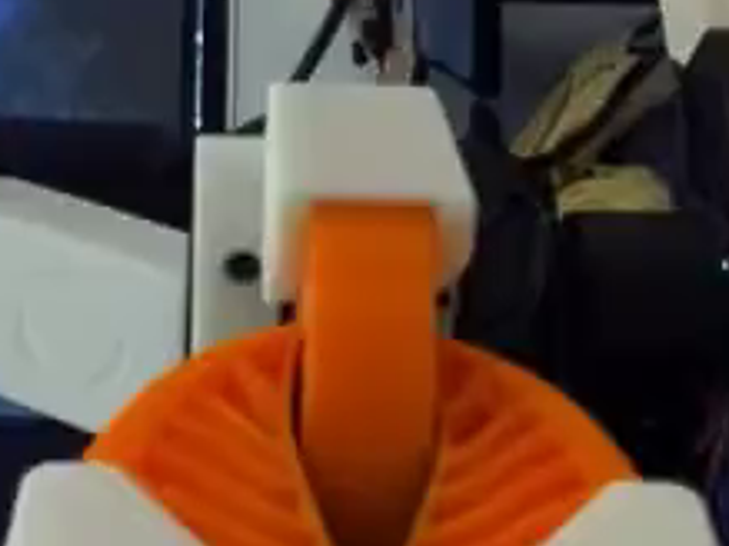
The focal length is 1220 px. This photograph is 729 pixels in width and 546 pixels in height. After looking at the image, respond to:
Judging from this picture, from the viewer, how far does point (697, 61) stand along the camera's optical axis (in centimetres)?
47.7

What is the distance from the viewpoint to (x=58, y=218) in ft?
0.988

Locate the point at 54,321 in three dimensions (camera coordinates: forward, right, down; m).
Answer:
(0.303, -0.078, 0.012)

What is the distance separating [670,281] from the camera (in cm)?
42.1

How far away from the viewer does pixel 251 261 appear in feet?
0.862

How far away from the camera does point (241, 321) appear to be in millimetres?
261

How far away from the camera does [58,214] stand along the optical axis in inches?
11.92

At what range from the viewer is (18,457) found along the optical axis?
81.81 inches

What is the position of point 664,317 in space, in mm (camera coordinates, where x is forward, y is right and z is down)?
(420, 102, 15)

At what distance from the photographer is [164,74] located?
2459mm

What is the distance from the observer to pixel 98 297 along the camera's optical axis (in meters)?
0.296
